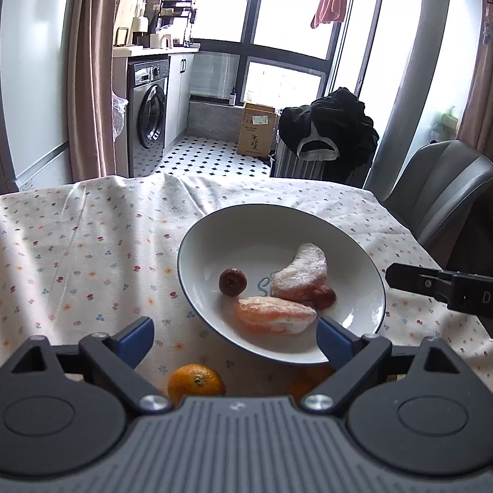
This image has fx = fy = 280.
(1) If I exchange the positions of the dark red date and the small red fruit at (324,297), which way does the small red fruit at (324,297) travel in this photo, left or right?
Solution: Left.
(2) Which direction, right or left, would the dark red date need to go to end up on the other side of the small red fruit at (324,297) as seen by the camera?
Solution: Right.
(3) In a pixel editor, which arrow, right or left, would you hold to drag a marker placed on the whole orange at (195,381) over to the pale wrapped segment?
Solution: Right.
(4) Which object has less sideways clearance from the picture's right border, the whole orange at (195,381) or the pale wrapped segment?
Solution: The pale wrapped segment.
